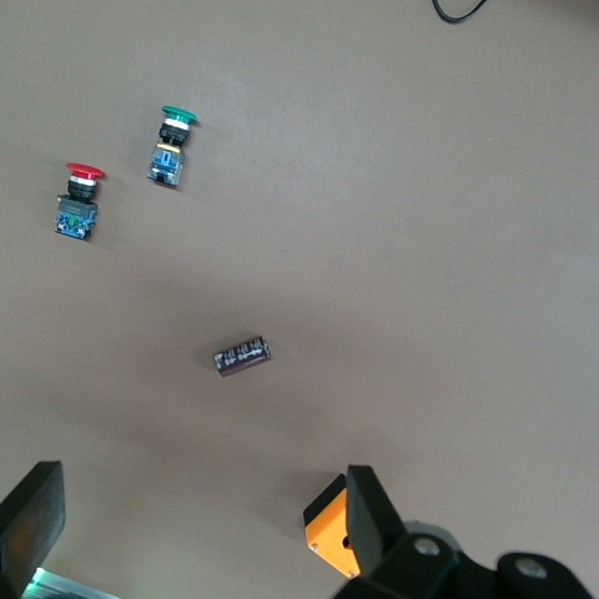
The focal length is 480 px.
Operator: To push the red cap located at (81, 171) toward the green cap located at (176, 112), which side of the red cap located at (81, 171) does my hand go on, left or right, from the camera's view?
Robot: Left
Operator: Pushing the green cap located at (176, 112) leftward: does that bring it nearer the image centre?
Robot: No
